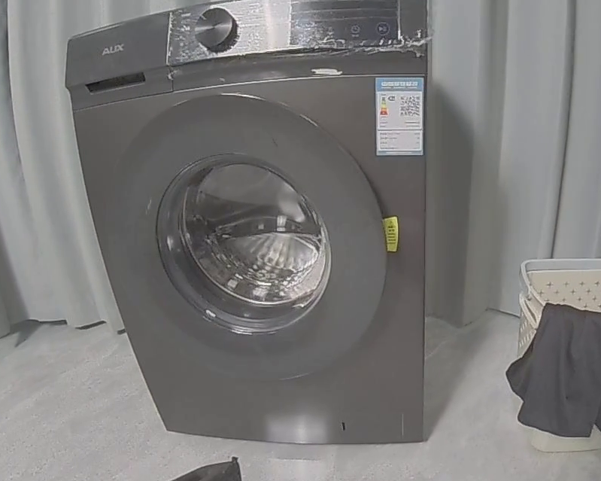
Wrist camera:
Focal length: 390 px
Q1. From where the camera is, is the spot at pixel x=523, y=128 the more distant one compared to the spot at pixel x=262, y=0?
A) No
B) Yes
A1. B

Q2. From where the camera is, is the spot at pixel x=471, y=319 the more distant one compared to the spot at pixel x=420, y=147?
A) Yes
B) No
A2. A

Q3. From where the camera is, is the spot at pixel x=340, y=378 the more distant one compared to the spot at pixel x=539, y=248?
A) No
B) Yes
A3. A

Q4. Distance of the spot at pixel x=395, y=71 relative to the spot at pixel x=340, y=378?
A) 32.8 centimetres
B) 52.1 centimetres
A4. B

